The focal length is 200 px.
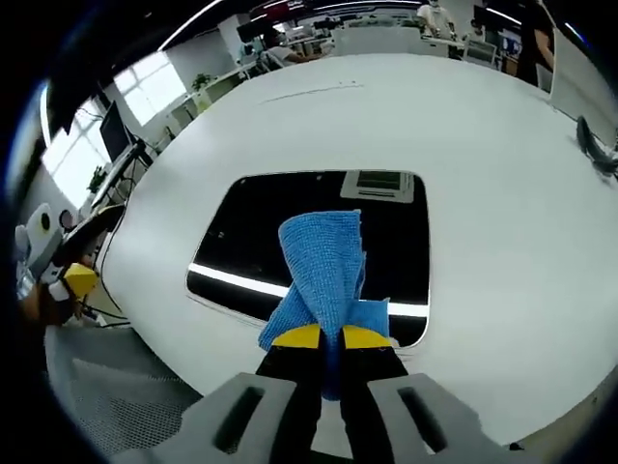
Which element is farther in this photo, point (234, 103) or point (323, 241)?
point (234, 103)

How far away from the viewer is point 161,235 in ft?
0.802

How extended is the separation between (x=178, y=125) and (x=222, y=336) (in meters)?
5.350

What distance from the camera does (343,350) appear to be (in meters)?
0.084

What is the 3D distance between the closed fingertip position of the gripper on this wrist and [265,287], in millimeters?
65

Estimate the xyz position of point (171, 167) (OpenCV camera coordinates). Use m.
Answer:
(-0.367, -0.168, 0.385)

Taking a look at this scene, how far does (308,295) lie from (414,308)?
0.075 metres

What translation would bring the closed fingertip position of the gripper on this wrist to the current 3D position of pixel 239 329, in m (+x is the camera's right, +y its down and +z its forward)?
(-0.078, 0.023, 0.020)

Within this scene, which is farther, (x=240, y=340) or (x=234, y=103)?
(x=234, y=103)

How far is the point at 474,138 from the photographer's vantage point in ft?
0.655

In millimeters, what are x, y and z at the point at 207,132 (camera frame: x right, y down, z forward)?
(-303, -276, 436)

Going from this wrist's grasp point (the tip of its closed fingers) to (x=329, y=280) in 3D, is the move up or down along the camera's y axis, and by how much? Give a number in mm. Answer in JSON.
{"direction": "up", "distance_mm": 31}

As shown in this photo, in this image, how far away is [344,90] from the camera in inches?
13.86

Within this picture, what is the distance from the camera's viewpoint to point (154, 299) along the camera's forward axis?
0.185 meters

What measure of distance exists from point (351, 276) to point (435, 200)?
0.380 feet

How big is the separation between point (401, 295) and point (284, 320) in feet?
0.264

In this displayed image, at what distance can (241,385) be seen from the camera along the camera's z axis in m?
0.052

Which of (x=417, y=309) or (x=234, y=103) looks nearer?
(x=417, y=309)

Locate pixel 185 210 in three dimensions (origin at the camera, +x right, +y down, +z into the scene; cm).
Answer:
(-20.0, -3.8, 25.5)

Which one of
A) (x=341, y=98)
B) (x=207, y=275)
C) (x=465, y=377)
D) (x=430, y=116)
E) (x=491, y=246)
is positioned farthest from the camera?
(x=341, y=98)

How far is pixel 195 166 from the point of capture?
0.325 meters

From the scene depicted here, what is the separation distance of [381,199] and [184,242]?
0.236m

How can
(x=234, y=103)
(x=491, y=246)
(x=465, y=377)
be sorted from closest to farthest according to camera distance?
1. (x=465, y=377)
2. (x=491, y=246)
3. (x=234, y=103)

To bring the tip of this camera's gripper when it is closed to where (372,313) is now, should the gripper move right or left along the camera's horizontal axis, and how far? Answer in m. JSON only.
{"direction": "right", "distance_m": 0.020}

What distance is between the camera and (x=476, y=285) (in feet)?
0.393

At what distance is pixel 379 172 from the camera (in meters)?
0.194

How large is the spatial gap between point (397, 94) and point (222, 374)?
0.484 meters
